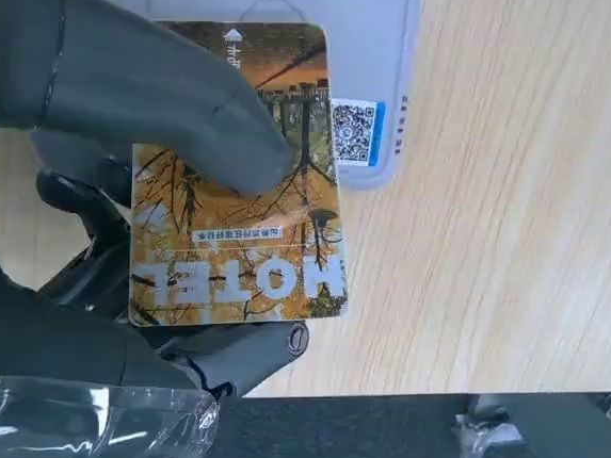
(1) Determine whether the surface at (159, 262) is positioned at a distance of less than 5 cm from the camera. Yes or no?
Solution: no
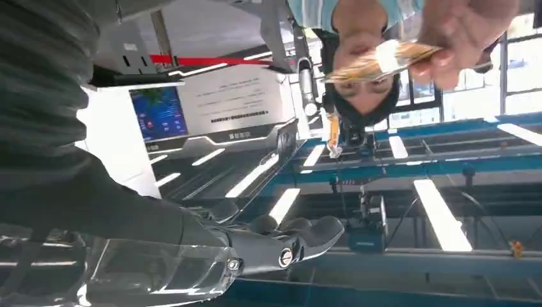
(2) Determine whether the surface at (277, 51) is positioned at a distance of less than 200 cm from the camera. Yes or no?
Solution: no
